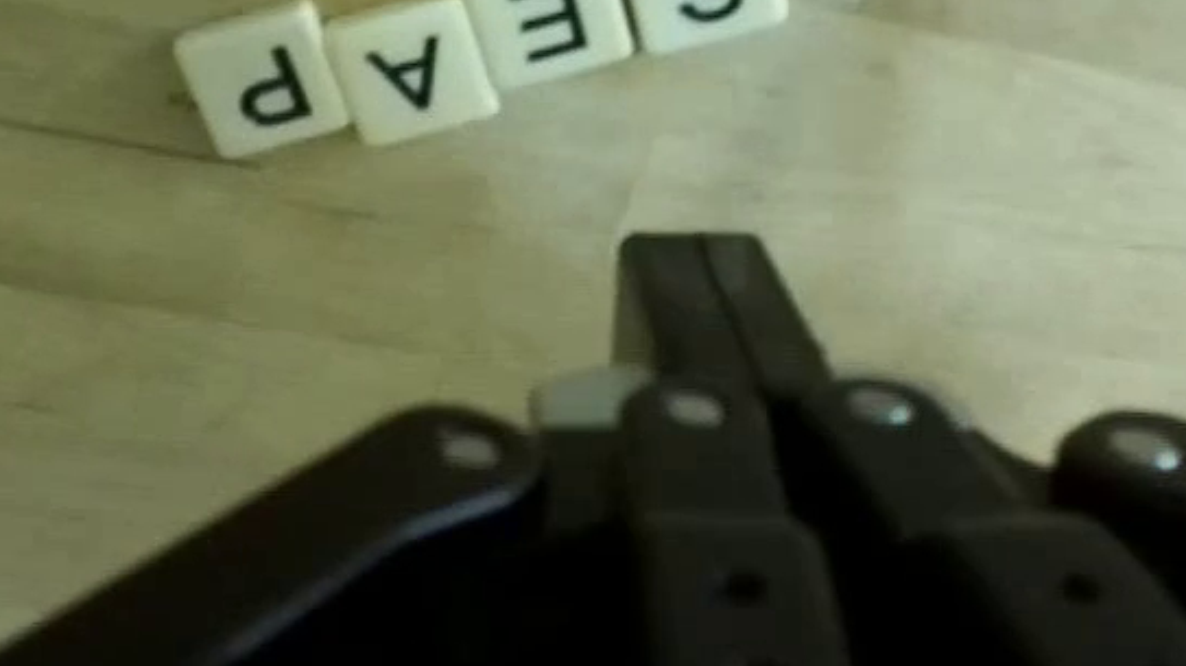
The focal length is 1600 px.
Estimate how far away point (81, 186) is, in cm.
21.9
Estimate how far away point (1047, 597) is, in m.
0.096
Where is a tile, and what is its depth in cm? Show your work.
Position in the image: (411, 68)
Endpoints: (343, 92), (479, 46)
Size in the image = √((479 − 343)² + (92 − 46)²) = 144 px
True size ≈ 1.9 cm
Distance from the camera = focal length × true size / size in the image = 1600 × 1.9 / 144 = 21.1 cm
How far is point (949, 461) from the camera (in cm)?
12.0
